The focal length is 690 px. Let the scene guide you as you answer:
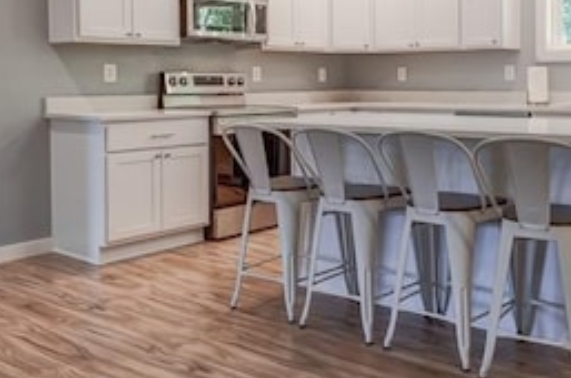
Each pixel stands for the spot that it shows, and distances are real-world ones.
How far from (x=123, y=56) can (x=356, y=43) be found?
2063mm

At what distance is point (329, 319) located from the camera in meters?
3.37

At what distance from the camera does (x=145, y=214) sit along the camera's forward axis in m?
4.68

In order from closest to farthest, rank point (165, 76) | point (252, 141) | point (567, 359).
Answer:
point (567, 359) < point (252, 141) < point (165, 76)

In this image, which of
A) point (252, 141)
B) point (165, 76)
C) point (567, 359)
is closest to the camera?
point (567, 359)

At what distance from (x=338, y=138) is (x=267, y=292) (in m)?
1.17

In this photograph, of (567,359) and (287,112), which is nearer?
(567,359)

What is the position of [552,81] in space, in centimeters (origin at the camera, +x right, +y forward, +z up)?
(210, 511, 84)

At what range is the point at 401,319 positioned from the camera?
130 inches

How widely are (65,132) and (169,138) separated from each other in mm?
623

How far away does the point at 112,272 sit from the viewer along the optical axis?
14.5 ft

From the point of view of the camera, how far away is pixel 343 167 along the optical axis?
3.04 m

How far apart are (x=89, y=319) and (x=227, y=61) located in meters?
2.69

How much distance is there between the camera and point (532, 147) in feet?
7.40

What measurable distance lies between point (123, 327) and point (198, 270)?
0.97m

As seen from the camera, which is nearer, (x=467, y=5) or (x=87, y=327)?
(x=87, y=327)

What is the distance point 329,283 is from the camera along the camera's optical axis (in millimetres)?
3728

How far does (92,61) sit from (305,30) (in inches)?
70.9

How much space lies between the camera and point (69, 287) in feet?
13.6

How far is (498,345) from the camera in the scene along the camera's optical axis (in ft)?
9.51

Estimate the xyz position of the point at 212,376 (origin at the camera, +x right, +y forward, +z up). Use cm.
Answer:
(-25, 284, -69)

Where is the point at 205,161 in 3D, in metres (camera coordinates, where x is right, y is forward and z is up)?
(-0.51, 4.97, 0.21)
